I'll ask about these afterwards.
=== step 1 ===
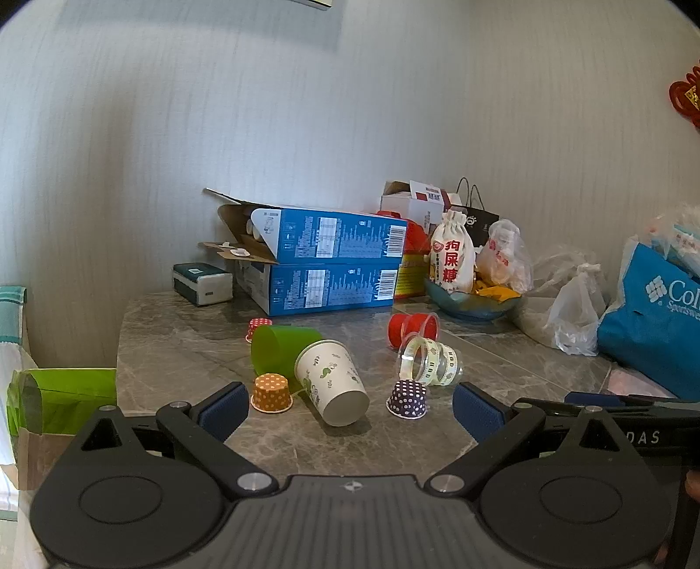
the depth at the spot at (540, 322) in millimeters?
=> about 633 mm
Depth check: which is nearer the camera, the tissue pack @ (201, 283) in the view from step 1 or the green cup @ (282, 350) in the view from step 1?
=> the green cup
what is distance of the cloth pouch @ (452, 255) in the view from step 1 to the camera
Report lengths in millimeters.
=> about 692 mm
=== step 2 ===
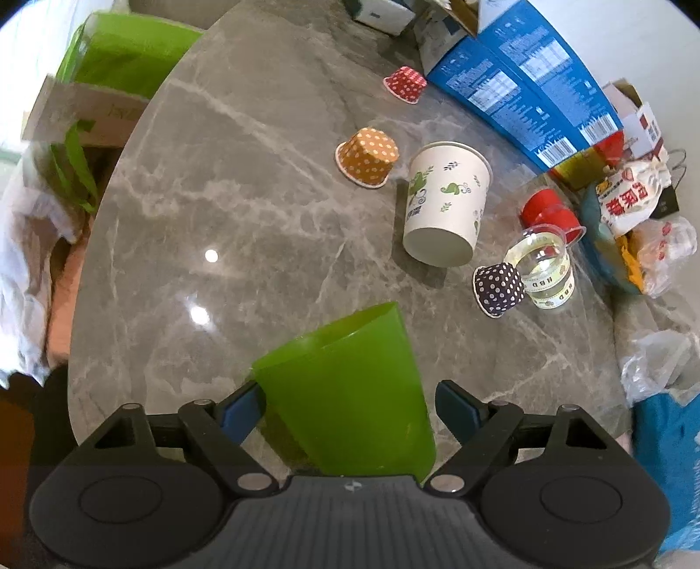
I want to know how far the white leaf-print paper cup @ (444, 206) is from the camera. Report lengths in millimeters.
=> about 209 mm
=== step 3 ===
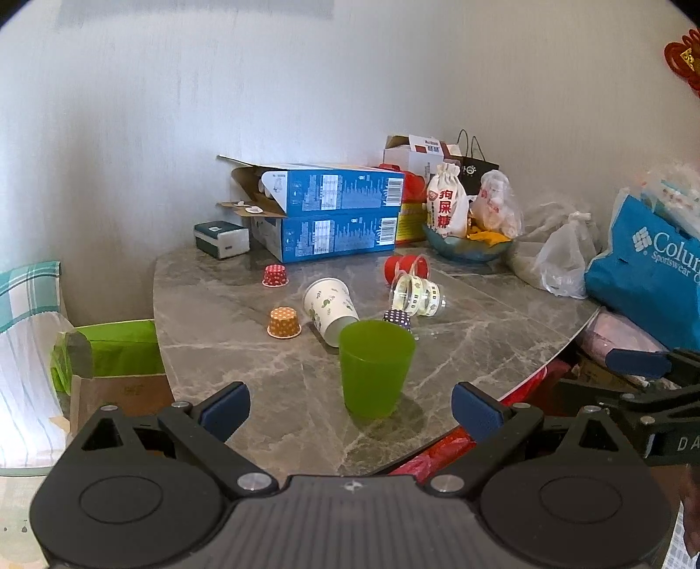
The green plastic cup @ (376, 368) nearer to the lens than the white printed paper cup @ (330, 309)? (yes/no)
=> yes
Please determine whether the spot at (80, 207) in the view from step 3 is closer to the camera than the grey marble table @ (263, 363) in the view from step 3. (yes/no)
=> no
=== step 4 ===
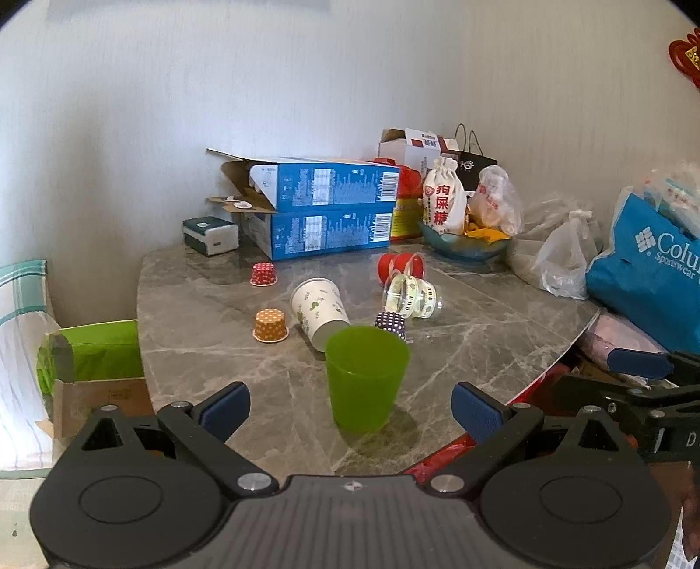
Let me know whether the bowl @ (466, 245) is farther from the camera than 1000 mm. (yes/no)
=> no
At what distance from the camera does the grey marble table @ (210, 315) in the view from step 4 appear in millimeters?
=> about 470 mm
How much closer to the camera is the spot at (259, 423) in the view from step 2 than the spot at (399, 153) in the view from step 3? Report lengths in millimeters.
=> 805 mm
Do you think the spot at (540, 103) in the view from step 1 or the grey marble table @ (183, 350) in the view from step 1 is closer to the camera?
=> the grey marble table @ (183, 350) in the view from step 1
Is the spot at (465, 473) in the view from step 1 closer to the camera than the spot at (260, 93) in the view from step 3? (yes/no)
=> yes
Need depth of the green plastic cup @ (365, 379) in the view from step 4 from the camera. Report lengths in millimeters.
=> about 258 mm
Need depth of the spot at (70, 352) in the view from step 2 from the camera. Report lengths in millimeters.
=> about 120 mm
